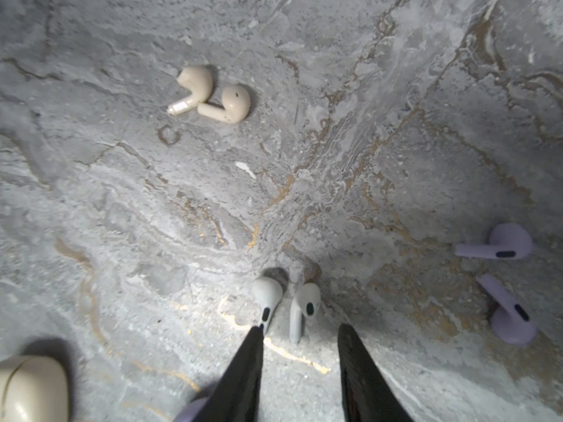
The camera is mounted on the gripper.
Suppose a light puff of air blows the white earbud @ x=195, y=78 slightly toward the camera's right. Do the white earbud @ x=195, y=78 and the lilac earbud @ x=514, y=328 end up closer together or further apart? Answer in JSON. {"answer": "closer together"}
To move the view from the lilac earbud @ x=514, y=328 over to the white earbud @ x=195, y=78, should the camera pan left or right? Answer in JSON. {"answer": "left"}
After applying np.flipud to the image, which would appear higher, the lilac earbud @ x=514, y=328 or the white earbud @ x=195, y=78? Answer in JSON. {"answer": "the lilac earbud"}
